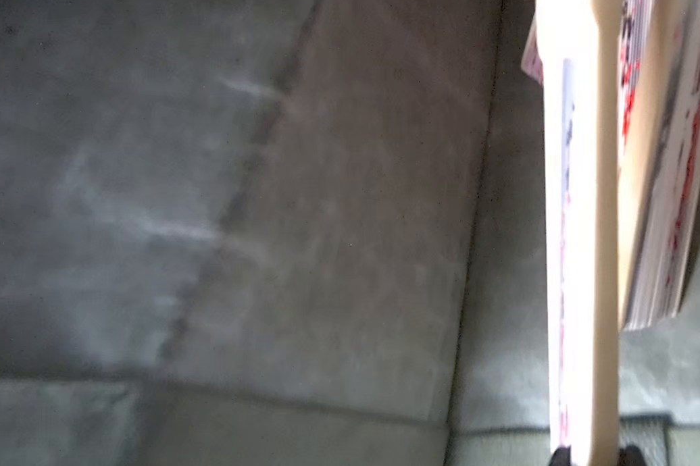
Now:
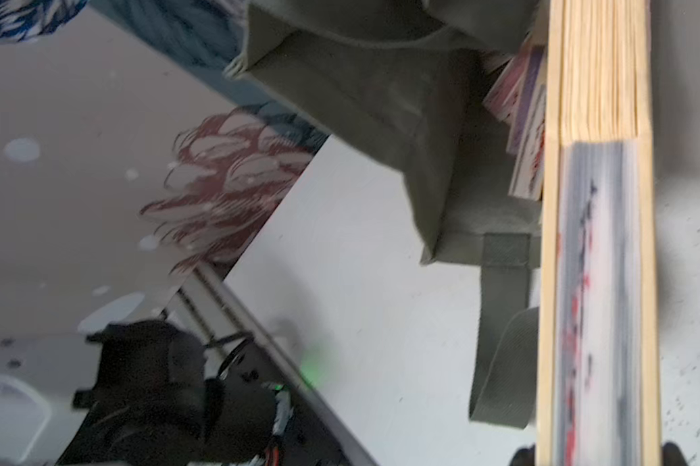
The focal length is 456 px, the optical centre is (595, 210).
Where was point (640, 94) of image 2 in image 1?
moved
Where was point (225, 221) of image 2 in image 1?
hidden
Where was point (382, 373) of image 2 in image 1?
out of view
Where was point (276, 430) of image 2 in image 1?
out of view
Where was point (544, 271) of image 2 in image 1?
moved
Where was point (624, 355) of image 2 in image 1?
moved
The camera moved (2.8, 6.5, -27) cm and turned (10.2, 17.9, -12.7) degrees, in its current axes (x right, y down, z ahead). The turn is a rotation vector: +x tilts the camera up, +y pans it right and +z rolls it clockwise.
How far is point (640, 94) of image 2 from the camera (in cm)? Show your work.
In image 1: it moved, so can't triangulate
Depth ≈ 10.0 cm
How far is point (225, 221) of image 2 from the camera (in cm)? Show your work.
In image 1: hidden, so can't triangulate
Depth ≈ 62.8 cm
